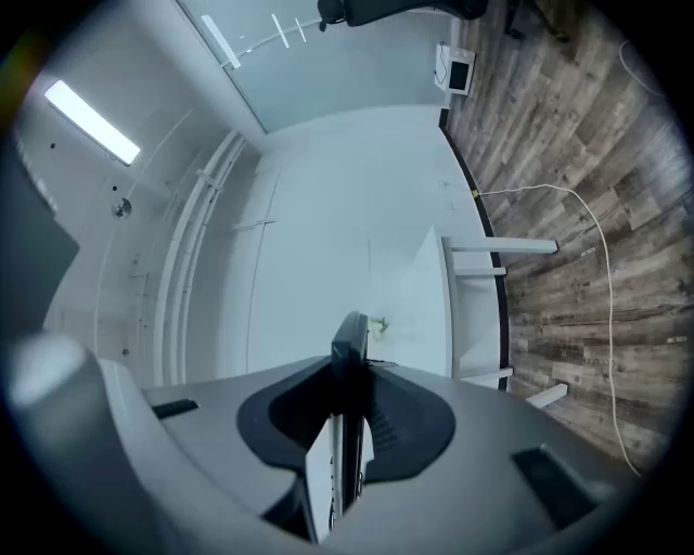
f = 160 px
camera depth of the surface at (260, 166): 77.8 in
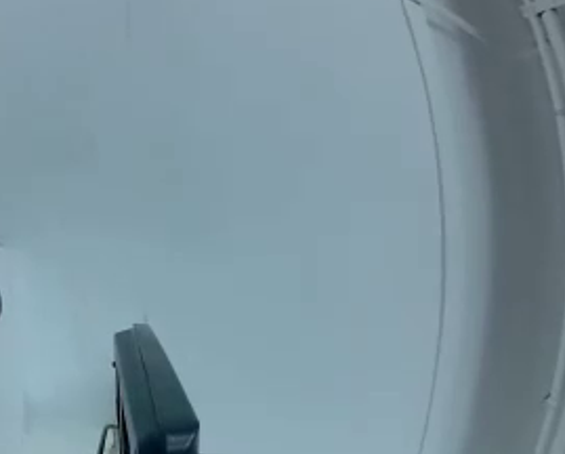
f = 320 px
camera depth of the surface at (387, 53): 49.6 in
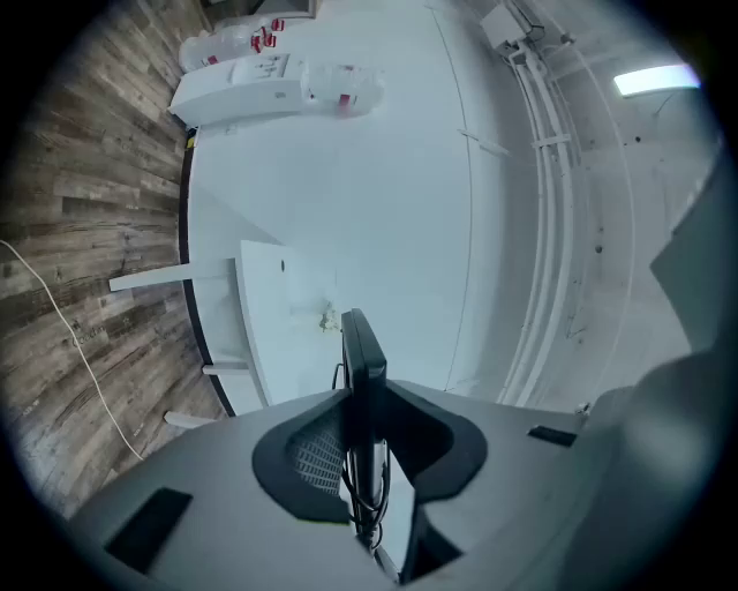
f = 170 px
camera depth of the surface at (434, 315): 55.8 in
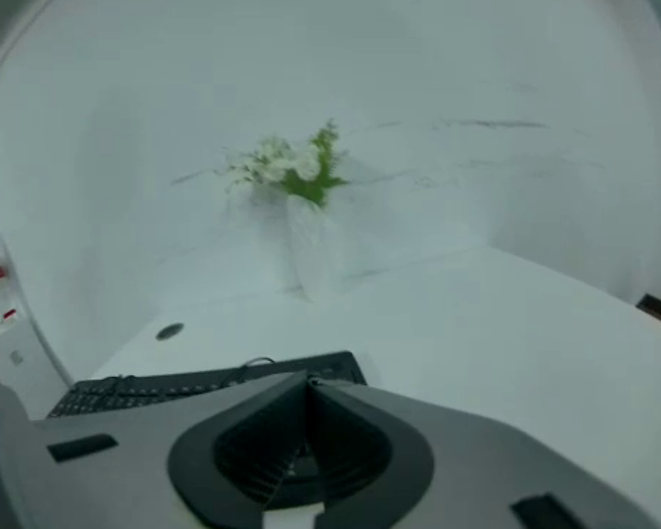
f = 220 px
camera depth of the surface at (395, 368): 9.3 in
